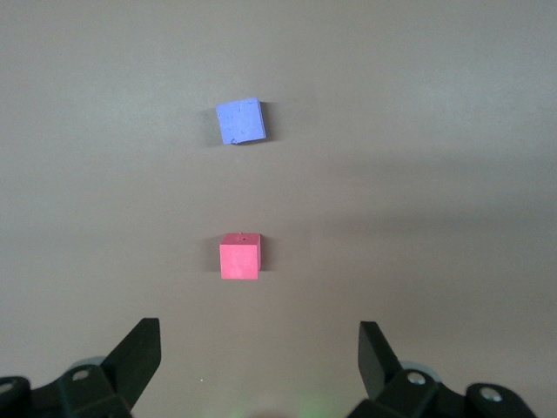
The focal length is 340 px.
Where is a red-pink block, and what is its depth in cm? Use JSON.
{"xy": [240, 248], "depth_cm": 53.8}
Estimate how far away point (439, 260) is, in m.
0.599
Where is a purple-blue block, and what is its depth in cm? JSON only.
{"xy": [240, 117], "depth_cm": 49.0}
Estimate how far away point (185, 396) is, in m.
0.676
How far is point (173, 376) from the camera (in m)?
0.666
